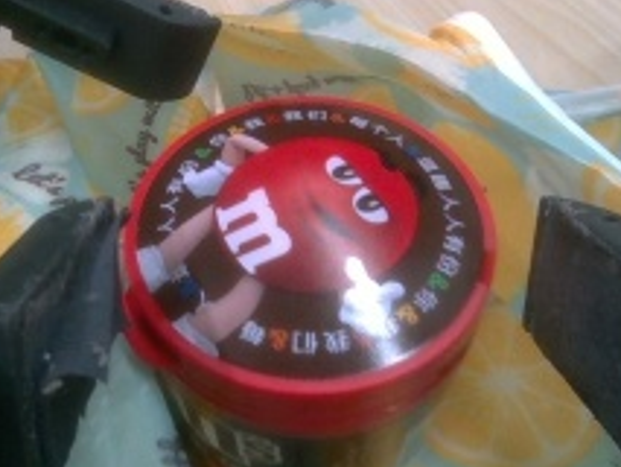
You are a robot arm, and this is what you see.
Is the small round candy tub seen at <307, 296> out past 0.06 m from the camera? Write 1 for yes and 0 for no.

1

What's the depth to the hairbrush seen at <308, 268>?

No hairbrush in view

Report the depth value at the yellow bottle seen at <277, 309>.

Yellow bottle not visible

